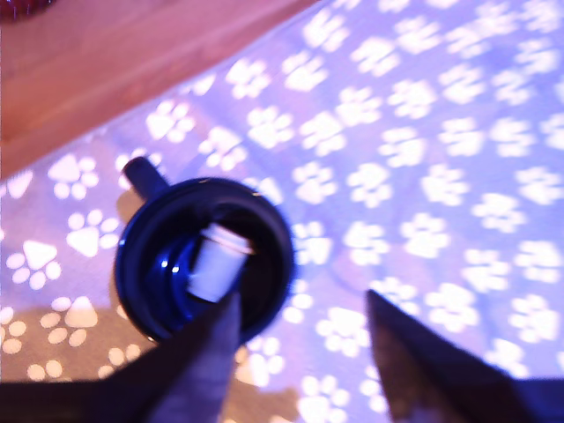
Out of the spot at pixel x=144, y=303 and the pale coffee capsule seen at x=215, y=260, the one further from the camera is the pale coffee capsule seen at x=215, y=260.
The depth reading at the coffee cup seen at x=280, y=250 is 0.187 m.
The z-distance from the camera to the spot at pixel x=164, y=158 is 0.290 m.
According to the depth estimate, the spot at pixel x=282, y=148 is 0.299 m from the camera.
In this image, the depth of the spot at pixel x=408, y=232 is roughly 0.290 m.
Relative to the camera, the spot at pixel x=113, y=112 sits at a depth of 0.297 m.
